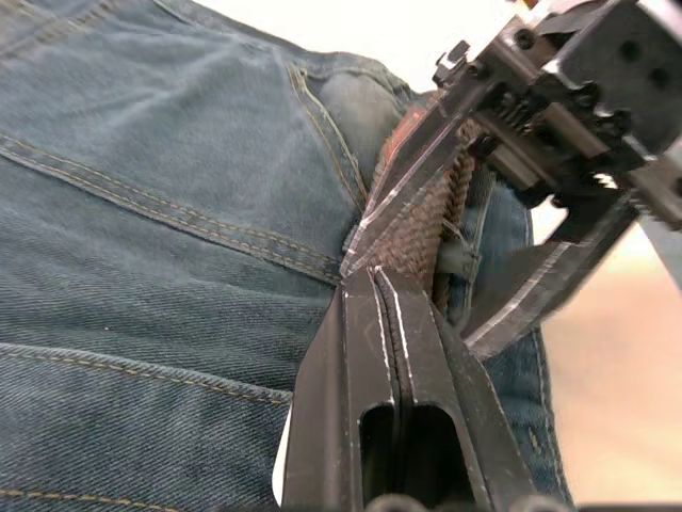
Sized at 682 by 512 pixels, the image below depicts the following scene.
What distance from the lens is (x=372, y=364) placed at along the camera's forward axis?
2.47 inches

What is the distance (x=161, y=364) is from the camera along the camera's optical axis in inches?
4.94

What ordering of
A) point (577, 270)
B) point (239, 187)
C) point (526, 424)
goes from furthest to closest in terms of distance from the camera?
point (239, 187) → point (526, 424) → point (577, 270)

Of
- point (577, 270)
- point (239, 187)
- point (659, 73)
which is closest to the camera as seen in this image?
point (659, 73)

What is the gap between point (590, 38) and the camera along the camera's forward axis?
0.318 feet

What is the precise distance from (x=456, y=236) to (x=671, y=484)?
0.366 ft

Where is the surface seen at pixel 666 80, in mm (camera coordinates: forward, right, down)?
(96, 77, -40)

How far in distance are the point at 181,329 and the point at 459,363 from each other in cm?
9.8

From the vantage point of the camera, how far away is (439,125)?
12.8cm

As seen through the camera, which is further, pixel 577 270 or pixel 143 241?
pixel 143 241

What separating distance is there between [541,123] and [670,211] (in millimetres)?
39

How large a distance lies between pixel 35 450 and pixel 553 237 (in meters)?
0.15

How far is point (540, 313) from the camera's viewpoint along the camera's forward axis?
0.12m

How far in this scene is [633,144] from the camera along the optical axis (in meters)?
0.10

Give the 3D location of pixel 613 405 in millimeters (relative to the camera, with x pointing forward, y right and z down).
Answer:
(150, 101, 56)

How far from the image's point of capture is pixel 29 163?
169 millimetres

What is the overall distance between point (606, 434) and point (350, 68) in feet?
0.78

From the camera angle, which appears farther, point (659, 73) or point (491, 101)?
point (491, 101)

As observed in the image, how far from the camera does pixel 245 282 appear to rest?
15.5 cm

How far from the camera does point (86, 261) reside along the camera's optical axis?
5.72 inches

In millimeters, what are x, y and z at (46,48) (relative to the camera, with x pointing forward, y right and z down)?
(216, -152, -106)

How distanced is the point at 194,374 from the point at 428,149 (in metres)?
0.10

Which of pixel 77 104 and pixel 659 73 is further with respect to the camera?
pixel 77 104
